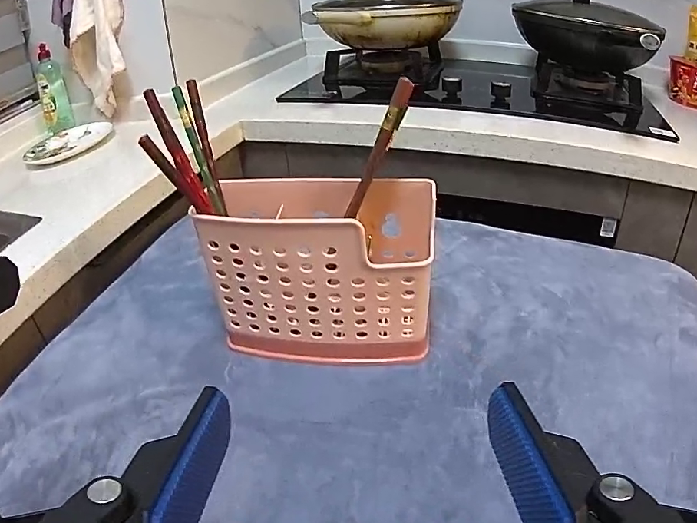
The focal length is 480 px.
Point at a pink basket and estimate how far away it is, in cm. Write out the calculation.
Location: (298, 284)
Endpoints: (209, 271), (430, 271)
Size in pixels = 430 - 209 = 221 px
True size ~ 17.7 cm
Depth = focal length * true size / size in pixels = 480 * 17.7 / 221 = 38.4 cm
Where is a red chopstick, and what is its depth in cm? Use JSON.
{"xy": [196, 194], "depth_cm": 35.3}
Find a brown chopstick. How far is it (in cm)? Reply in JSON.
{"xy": [404, 87], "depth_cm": 31.9}
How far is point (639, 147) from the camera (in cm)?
64.6
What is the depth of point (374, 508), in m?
0.301
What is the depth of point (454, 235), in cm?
57.0
